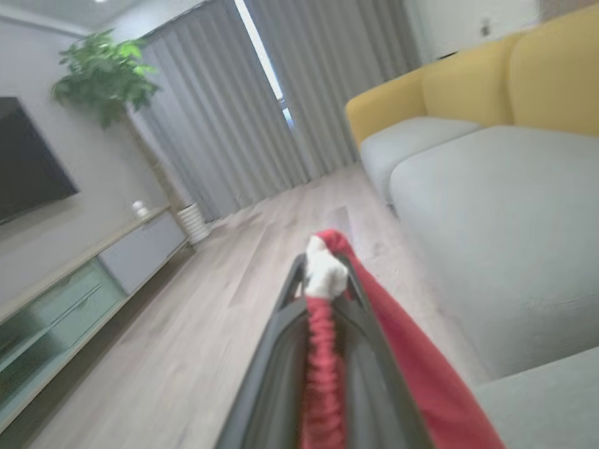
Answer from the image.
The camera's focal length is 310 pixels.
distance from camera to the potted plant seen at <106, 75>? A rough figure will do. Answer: 8 ft
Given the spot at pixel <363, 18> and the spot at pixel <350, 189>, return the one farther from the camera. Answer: the spot at pixel <363, 18>
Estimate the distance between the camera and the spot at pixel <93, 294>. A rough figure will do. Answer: 6 ft
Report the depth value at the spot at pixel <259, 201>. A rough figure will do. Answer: 12 ft
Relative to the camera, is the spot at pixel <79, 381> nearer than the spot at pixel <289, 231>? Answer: yep
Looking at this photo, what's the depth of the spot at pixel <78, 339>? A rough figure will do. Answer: 5 ft
